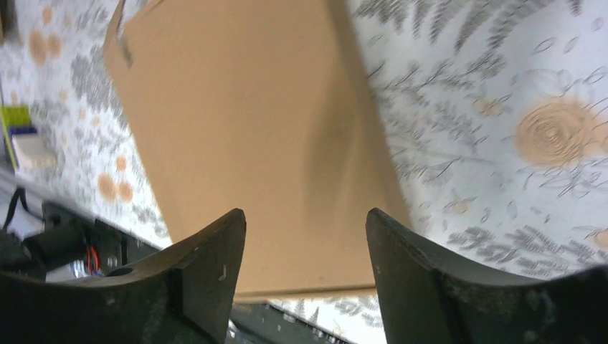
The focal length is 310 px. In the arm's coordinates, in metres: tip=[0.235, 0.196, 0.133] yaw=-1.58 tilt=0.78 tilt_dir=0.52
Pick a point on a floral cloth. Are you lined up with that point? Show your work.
Floral cloth: pixel (488, 69)
Where the gripper would land if lowered vertically: (350, 183)
Offset right in the picture ≈ 0.076 m
Offset up in the picture ≈ 0.075 m
Picture right, in the arm's axes = (cos(yaw), sin(yaw)) = (cos(-1.58), sin(-1.58)) = (-0.009, -1.000)
Picture up, in the arm's axes = (-sin(yaw), cos(yaw)) = (1.000, -0.009)
Move = offset right × picture right + offset up × picture up = 0.076 × (-0.009, -1.000) + 0.075 × (1.000, -0.009) = (0.074, -0.077) m
New position = tip + move = (0.235, 0.196) + (0.074, -0.077) = (0.309, 0.119) m
Length of the move = √(0.074² + (-0.077)²) = 0.107 m
Lined up (within 0.02 m)? 0.107 ≥ 0.02, so no
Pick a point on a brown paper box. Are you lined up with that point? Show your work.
Brown paper box: pixel (237, 73)
Where the gripper would land if lowered vertically: (350, 183)
Offset right in the picture ≈ -0.087 m
Offset up in the picture ≈ 0.074 m
Picture right, in the arm's axes = (cos(yaw), sin(yaw)) = (cos(-1.58), sin(-1.58)) = (-0.009, -1.000)
Picture up, in the arm's axes = (-sin(yaw), cos(yaw)) = (1.000, -0.009)
Move = offset right × picture right + offset up × picture up = -0.087 × (-0.009, -1.000) + 0.074 × (1.000, -0.009) = (0.075, 0.086) m
New position = tip + move = (0.235, 0.196) + (0.075, 0.086) = (0.310, 0.282) m
Length of the move = √(0.075² + 0.086²) = 0.114 m
Lined up (within 0.02 m)? 0.114 ≥ 0.02, so no
